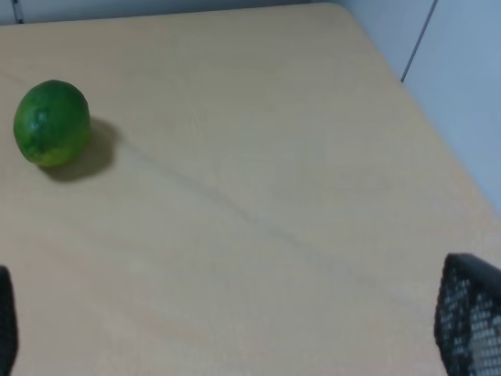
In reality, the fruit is 2.5 inches wide.
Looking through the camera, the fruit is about 18.4 inches away.
